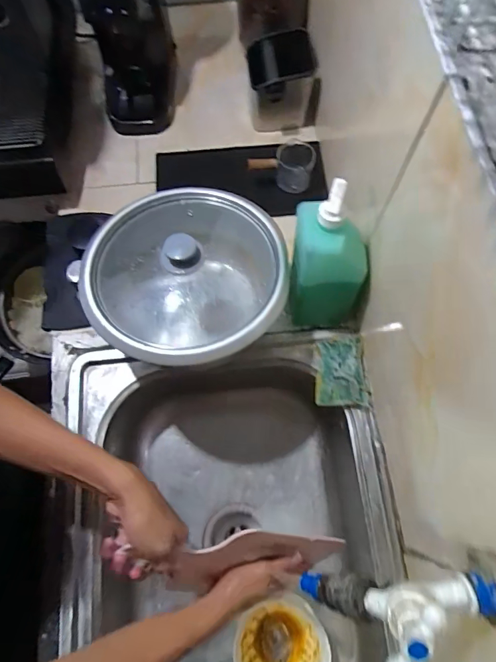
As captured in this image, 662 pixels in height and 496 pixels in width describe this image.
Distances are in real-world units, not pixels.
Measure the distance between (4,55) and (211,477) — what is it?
29.25 inches

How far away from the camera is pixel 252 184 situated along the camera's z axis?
0.762 meters

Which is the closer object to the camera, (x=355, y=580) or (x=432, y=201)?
(x=355, y=580)

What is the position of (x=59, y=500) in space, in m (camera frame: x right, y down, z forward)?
(-0.251, 0.226, 0.558)

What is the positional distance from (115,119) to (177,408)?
54.1 centimetres

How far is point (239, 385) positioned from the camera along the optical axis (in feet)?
2.254

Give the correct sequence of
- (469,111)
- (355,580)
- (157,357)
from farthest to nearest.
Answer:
(157,357) > (355,580) > (469,111)

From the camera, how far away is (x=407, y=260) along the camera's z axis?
57.0 centimetres

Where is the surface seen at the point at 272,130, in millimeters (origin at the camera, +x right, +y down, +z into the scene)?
(46, -370, 773)

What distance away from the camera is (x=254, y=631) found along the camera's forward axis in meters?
0.631

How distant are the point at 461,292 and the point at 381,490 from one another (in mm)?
286

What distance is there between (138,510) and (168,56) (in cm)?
76.9

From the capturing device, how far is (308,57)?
72.0cm

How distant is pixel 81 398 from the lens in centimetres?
60.6

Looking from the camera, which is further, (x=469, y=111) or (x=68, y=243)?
(x=68, y=243)

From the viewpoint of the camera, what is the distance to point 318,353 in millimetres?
629

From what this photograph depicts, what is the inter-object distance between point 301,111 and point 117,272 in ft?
1.448

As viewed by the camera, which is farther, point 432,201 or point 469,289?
point 469,289

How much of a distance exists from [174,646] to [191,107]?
2.775 ft

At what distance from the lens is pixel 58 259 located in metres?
0.666

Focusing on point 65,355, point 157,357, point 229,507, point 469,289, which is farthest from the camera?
point 229,507

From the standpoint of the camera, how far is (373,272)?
605mm

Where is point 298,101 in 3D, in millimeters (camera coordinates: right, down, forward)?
(88, -399, 727)
